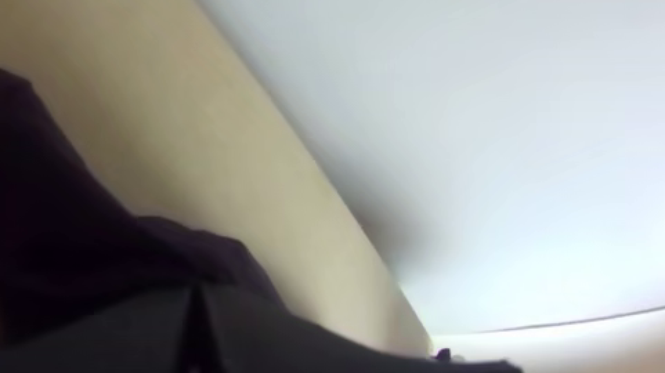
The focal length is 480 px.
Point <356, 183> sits 74.6 cm from the camera.
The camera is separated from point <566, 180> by 68.0 cm.
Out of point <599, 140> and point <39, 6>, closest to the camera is point <39, 6>.
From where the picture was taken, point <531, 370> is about 149.6 cm away.
